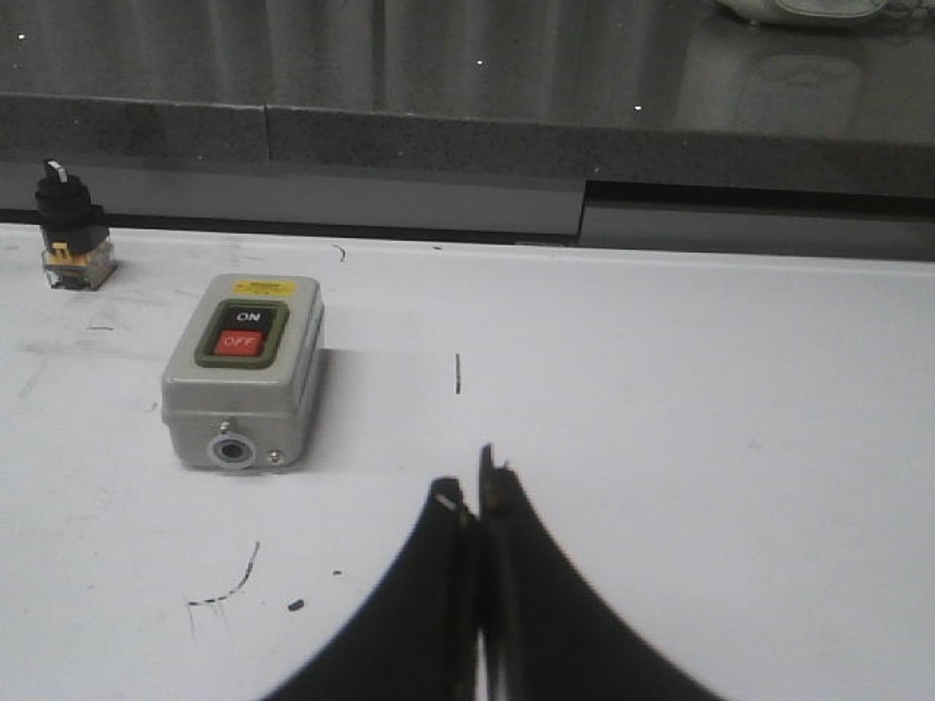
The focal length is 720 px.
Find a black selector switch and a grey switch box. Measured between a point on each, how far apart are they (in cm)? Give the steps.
Black selector switch: at (70, 231), depth: about 43.0 cm
Grey switch box: at (246, 371), depth: about 30.7 cm
Difference across the image: about 16.0 cm
Depth difference = 43.0 - 30.7 = 12.3 cm
Distance = sqrt(difference across the image^2 + depth difference^2) = sqrt(16.0^2 + 12.3^2) = 20.2 cm
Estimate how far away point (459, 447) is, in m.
0.350
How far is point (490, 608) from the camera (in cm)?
8.8
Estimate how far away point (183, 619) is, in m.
0.264
